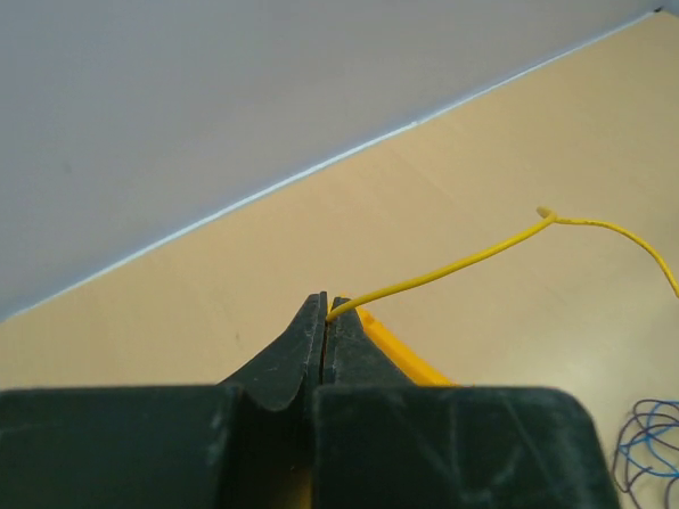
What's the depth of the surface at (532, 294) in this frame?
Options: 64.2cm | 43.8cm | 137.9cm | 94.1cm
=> 43.8cm
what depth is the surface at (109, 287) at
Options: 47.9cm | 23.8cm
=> 47.9cm
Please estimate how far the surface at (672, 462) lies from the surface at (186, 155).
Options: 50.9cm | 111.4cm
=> 50.9cm
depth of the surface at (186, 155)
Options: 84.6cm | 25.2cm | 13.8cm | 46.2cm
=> 46.2cm
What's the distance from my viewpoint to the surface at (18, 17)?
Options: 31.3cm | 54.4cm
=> 31.3cm
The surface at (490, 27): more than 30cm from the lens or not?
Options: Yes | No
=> Yes
